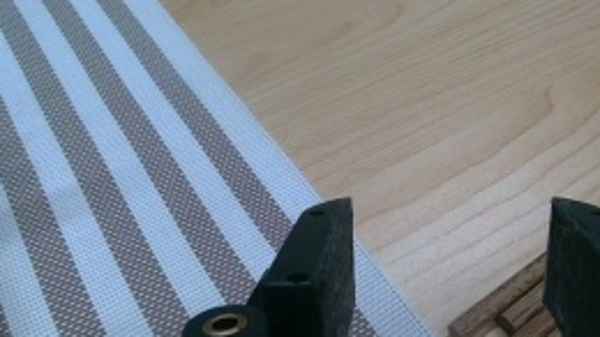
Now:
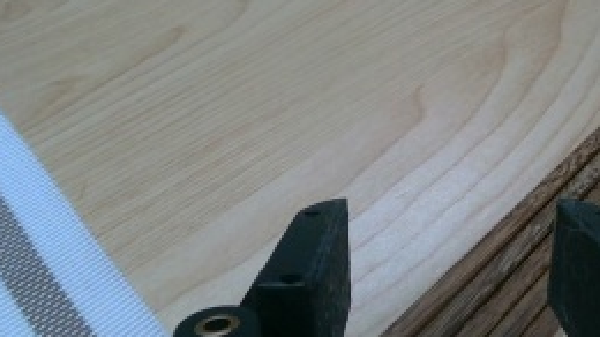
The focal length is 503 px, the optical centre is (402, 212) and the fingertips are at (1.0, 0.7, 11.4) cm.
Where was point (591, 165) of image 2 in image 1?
out of view
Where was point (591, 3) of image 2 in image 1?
out of view
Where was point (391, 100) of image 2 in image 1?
[527, 93]
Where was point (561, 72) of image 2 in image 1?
out of view
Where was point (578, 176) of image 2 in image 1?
out of view
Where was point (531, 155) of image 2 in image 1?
out of view
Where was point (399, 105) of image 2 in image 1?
[534, 98]
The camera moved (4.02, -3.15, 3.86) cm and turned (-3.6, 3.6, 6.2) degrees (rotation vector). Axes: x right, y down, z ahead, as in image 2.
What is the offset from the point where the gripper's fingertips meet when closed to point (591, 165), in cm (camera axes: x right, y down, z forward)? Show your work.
In image 1: out of view, so can't triangulate
Depth by eye ≈ 17.3 cm
Right of the camera = (x − centre x) × depth / focal length = (591 − 402) × 17.3 / 503 = 6.5 cm
Down from the camera = (y − centre y) × depth / focal length = (165 − 212) × 17.3 / 503 = -1.6 cm
Offset = (right, down, depth) − fingertips = (6.5, -1.6, 17.3) − (1.0, 0.7, 11.4) = (5.5, -2.3, 5.9) cm
If I closed now, would that point be between the fingertips? no
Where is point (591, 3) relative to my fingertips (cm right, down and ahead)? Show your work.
In image 1: out of view, so can't triangulate
Depth by eye ≈ 23.6 cm
Right of the camera ≈ 9.0 cm
Down from the camera ≈ -9.9 cm
Offset = (right, down, depth) − fingertips = (9.0, -9.9, 23.6) − (1.0, 0.7, 11.4) = (8.0, -10.6, 12.2) cm
If I closed now, would that point be between the fingertips? no
